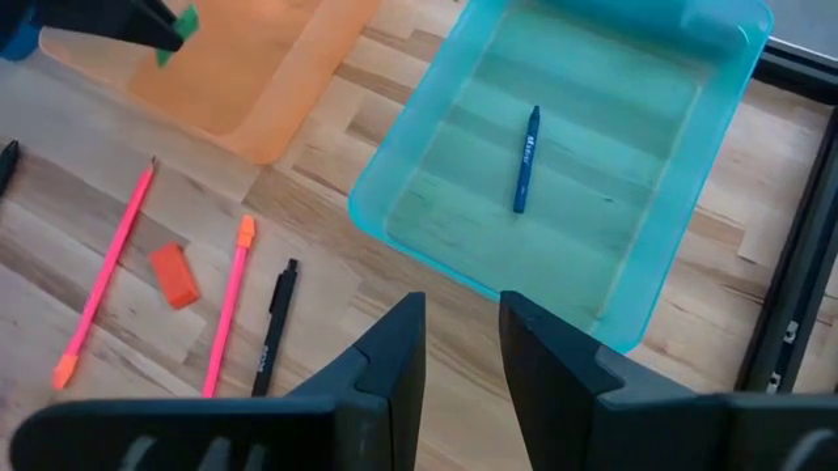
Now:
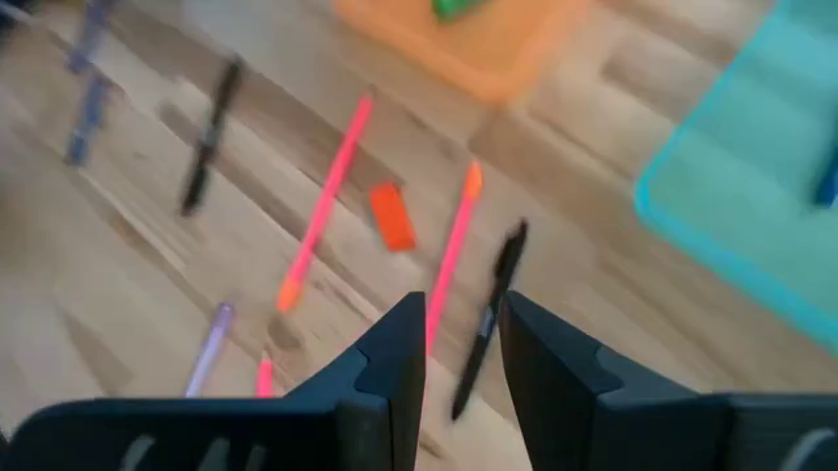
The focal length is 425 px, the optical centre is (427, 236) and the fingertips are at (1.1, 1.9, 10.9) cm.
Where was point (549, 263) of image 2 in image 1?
[320, 294]
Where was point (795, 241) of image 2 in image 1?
[507, 242]
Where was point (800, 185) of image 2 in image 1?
[505, 198]
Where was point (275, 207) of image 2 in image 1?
[56, 284]
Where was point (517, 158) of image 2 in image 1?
[285, 207]
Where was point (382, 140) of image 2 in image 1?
[165, 206]
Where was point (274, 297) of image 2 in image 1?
[50, 376]
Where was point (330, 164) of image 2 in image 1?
[113, 234]
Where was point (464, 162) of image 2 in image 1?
[239, 216]
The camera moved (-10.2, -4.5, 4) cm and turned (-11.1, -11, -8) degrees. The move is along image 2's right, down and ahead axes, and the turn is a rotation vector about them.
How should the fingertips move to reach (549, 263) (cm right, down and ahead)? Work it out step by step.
In image 1: (320, 294)
Lens distortion: small
Corrected for the turn = (320, 294) rotated by (11.1, 11, 8) degrees = (403, 201)
Parallax in x = 403 - 549 = -146 px
Pixels from centre = 403 - 427 = -24 px
Depth = (focal length * move right - pixels from centre * move ahead) / parallax = (425 * (-10.2) - (-24) * 4) / (-146) = (-4335 - (-96)) / (-146) = -4239 / (-146) = 29.0 cm
Right of the camera = (x - centre x) * depth / focal length = (549 - 427) * 29.0 / 425 = 8.3 cm
Down from the camera = (y - centre y) * depth / focal length = (263 - 236) * 29.0 / 425 = 1.8 cm
From the fingertips = (right, down, depth) - fingertips = (8.3, 1.8, 29.0) - (1.1, 1.9, 10.9) = (7.2, -0.1, 18.1) cm
Between the fingers? no
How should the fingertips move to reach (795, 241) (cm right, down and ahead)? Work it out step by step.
In image 1: (507, 242)
Lens distortion: small
Corrected for the turn = (507, 242) rotated by (11.1, 11, 8) degrees = (602, 175)
Parallax in x = 602 - 795 = -193 px
Pixels from centre = 602 - 427 = 175 px
Depth = (focal length * move right - pixels from centre * move ahead) / parallax = (425 * (-10.2) - 175 * 4) / (-193) = (-4335 - 700) / (-193) = -5035 / (-193) = 26.1 cm
Right of the camera: about 22.9 cm
Down from the camera: about 0.3 cm
From the fingertips = (right, down, depth) - fingertips = (22.9, 0.3, 26.1) - (1.1, 1.9, 10.9) = (21.8, -1.6, 15.2) cm
Between the fingers? no
